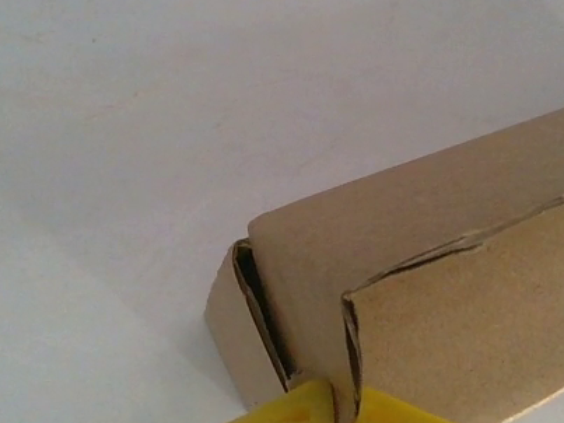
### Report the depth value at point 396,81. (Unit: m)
Close to 0.299 metres.

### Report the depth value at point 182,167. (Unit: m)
Close to 0.268 metres.

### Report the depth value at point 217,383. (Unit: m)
Close to 0.246 metres.

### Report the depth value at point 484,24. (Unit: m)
Close to 0.319 metres.

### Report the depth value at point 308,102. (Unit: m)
Close to 0.288 metres.

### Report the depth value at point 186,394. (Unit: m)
Close to 0.243 metres.

